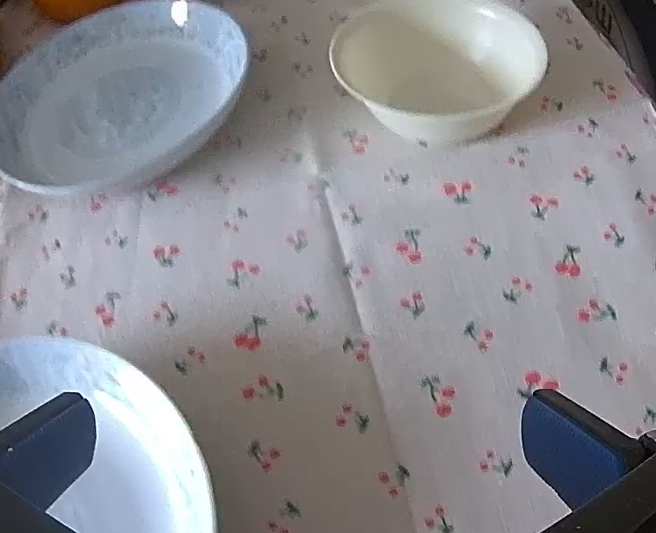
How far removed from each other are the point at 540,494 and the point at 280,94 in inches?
10.67

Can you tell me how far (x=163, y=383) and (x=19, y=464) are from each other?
0.193 m

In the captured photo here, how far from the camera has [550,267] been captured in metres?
0.296

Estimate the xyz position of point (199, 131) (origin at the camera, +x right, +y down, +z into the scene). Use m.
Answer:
(-0.068, -0.071, 0.339)

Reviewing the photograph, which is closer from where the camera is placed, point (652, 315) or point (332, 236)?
point (652, 315)

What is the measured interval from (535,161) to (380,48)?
0.370ft

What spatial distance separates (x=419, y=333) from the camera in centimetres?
28.6

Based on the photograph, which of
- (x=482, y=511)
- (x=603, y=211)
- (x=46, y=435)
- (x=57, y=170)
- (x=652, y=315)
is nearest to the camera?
(x=46, y=435)

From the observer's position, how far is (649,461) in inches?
3.20

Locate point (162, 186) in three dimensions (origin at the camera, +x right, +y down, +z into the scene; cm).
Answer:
(-9.2, -4.5, 35.7)

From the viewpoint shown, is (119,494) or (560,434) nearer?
(560,434)

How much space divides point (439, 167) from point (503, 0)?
167 mm

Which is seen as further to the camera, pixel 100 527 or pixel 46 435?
pixel 100 527

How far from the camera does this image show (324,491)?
0.820 feet

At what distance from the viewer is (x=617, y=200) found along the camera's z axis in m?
0.310

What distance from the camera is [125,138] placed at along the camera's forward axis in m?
0.375

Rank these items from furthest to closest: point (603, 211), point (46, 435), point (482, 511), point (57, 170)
point (57, 170)
point (603, 211)
point (482, 511)
point (46, 435)

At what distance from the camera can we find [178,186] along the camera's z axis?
356 millimetres

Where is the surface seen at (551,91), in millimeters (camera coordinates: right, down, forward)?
(132, -102, 362)

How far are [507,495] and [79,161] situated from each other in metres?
0.295

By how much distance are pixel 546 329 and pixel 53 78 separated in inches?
14.06

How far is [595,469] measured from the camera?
3.89 inches

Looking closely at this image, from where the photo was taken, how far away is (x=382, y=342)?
0.286m
